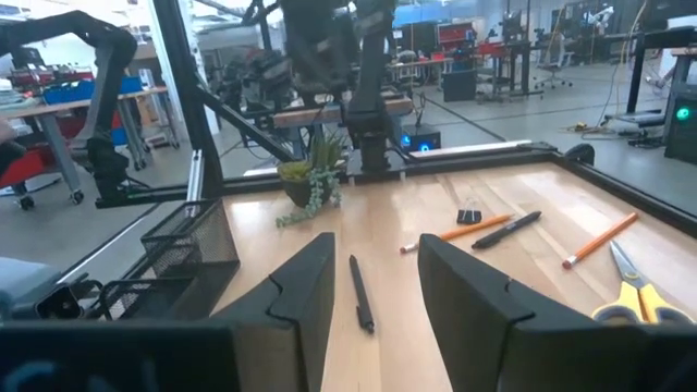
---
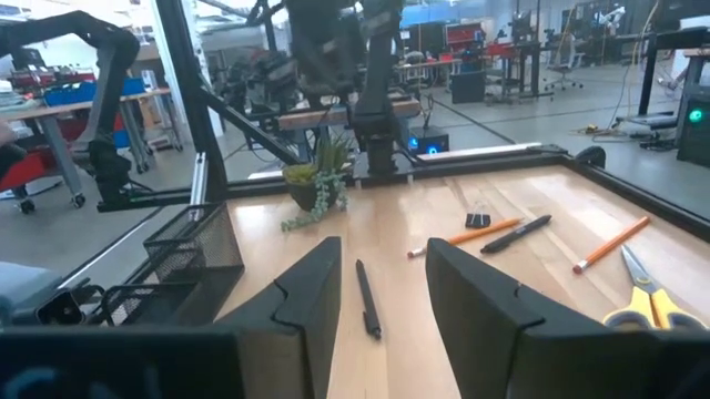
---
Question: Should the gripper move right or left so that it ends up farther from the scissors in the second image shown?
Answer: left

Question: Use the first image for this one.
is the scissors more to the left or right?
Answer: right

